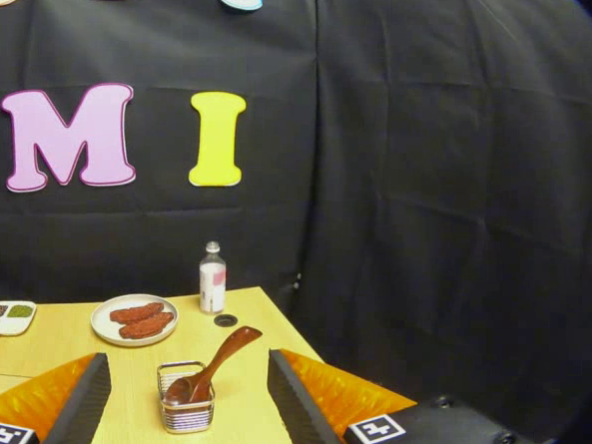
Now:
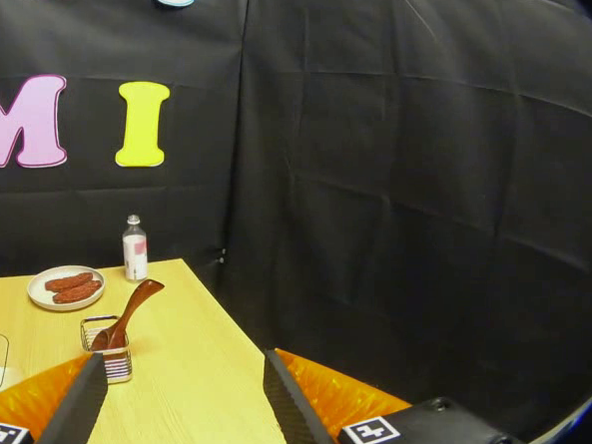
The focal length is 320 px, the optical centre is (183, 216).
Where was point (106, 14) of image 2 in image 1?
[169, 18]
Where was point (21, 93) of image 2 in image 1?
[83, 103]
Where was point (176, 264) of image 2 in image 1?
[254, 293]
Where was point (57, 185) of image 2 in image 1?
[125, 205]
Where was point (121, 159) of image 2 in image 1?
[195, 177]
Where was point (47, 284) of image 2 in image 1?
[112, 315]
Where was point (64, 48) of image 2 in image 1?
[127, 54]
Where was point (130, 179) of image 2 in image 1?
[205, 199]
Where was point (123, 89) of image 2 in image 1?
[195, 100]
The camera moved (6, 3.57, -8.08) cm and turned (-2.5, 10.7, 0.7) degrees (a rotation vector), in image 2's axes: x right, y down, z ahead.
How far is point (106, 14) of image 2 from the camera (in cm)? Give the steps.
Same point in image 1: (169, 18)
Lens distortion: too large to triangulate
Depth by eye ≈ 80.3 cm
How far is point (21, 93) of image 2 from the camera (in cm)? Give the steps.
Same point in image 1: (83, 103)
Lens distortion: too large to triangulate
Depth by eye ≈ 78.2 cm
